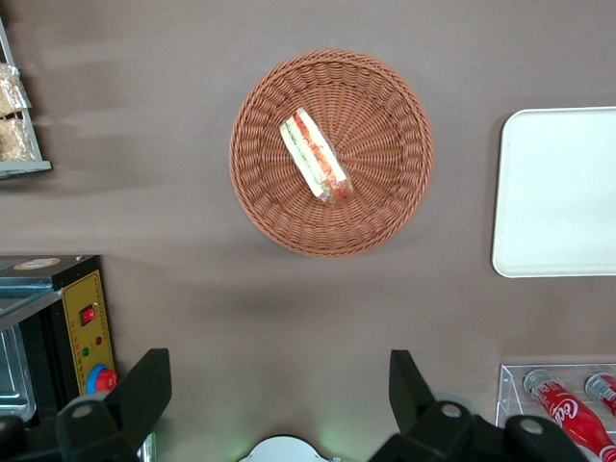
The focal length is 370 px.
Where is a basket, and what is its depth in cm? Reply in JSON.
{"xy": [385, 145], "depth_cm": 56.7}
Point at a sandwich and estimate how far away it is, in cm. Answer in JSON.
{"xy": [316, 157], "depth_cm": 49.0}
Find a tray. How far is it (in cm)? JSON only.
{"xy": [559, 192], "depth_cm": 58.7}
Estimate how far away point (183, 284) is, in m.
0.65
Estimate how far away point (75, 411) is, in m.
0.10
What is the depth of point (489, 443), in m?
0.10
